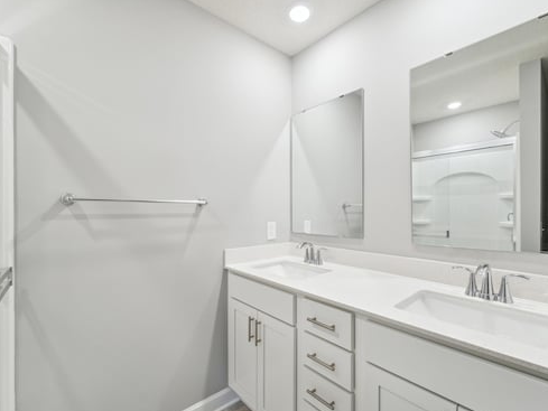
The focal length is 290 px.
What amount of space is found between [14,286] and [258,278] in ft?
3.44

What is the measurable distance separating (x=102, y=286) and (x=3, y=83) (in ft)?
3.11

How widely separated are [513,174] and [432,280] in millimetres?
605

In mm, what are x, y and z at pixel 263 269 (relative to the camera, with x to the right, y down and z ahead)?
(-64, 429, 1923)

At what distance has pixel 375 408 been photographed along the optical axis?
1.03 m

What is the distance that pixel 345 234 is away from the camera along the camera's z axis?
1.88m

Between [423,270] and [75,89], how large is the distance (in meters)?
1.91

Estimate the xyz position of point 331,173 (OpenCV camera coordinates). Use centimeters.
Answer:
(40, -22, 200)

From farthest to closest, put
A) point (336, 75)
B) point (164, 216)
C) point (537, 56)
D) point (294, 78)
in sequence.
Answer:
point (294, 78) → point (336, 75) → point (164, 216) → point (537, 56)

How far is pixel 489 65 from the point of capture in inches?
50.6

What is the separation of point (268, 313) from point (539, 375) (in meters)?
1.09

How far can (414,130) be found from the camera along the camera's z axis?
153 centimetres

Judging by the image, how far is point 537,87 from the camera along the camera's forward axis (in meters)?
1.16

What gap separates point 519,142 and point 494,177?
0.17 meters

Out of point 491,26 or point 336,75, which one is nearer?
point 491,26

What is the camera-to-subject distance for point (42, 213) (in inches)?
50.7

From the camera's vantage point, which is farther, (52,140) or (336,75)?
(336,75)

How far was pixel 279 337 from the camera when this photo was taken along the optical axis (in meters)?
1.45

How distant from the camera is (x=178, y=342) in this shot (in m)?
1.66

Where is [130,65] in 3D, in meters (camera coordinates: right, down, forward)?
(-0.74, -0.73, 1.54)

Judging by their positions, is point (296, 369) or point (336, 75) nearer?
point (296, 369)

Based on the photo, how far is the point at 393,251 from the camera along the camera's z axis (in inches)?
63.7

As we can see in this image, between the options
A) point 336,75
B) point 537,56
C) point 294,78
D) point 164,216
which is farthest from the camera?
point 294,78
